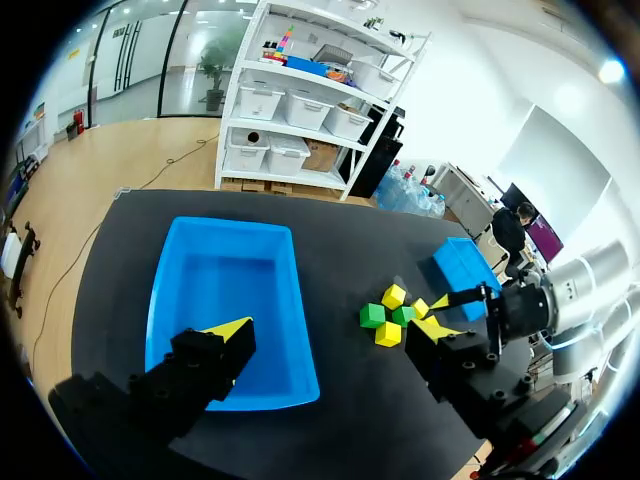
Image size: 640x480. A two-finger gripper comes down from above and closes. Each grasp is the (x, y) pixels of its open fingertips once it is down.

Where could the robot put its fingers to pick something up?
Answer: [[379, 291], [401, 307]]

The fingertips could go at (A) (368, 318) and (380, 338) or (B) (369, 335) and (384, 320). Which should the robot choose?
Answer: B

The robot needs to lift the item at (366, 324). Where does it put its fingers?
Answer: [[358, 308], [395, 346]]

